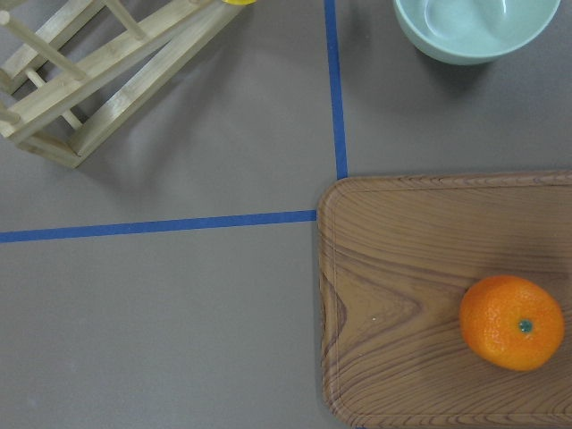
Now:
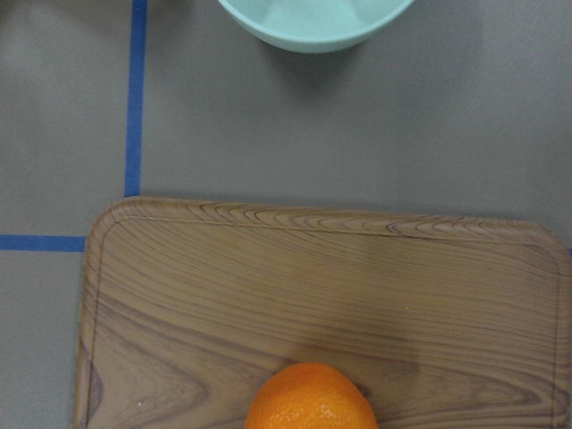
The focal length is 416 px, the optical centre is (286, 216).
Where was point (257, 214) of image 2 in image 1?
[441, 180]
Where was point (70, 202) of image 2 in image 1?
[301, 186]
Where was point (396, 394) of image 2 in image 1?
[554, 295]
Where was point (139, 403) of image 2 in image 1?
[373, 319]
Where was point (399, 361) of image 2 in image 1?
[553, 272]
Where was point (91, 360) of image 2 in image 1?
[336, 292]
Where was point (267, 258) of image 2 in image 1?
[451, 210]
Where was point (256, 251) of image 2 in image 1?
[442, 205]
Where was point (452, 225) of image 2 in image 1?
out of view
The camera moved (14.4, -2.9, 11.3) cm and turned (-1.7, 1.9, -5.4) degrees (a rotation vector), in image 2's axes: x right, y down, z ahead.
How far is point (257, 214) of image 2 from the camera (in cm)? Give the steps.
Same point in image 1: (441, 180)
Lens distortion: small
Corrected for the turn = (441, 180) rotated by (1.7, -1.9, 5.4) degrees = (429, 182)
Disparity in x = 429 - 257 = 172 px
Pixels from centre = 429 - 286 = 143 px
Depth = (focal length * move right - pixels from centre * move ahead) / disparity = (416 * 14.4 - 143 * 11.3) / 172 = (5990.4 - 1615.9) / 172 = 4374.5 / 172 = 25.4 cm
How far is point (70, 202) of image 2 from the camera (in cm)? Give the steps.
Same point in image 1: (301, 186)
Lens distortion: small
Corrected for the turn = (301, 186) rotated by (1.7, -1.9, 5.4) degrees = (291, 175)
Disparity in x = 291 - 70 = 221 px
Pixels from centre = 291 - 286 = 5 px
Depth = (focal length * move right - pixels from centre * move ahead) / disparity = (416 * 14.4 - 5 * 11.3) / 221 = (5990.4 - 56.5) / 221 = 5933.9 / 221 = 26.9 cm
